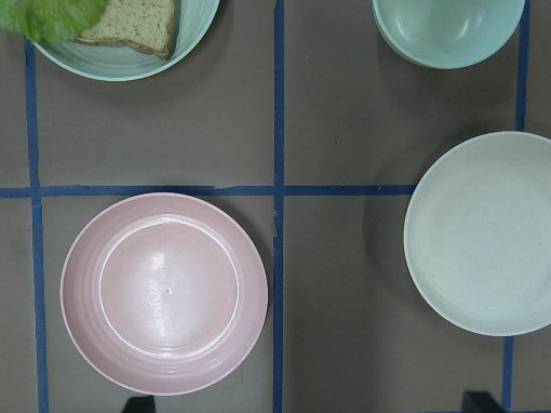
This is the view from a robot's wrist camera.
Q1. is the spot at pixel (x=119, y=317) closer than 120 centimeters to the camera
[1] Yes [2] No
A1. 1

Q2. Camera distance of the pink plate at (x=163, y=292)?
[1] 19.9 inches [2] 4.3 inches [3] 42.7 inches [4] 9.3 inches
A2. 1

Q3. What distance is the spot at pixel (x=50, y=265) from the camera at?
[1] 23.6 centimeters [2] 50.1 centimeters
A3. 2

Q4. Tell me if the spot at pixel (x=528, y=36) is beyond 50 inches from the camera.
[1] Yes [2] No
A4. 2

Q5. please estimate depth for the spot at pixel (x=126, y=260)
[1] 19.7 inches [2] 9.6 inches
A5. 1

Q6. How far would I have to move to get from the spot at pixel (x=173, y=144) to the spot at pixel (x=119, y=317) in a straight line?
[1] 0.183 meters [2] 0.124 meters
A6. 1

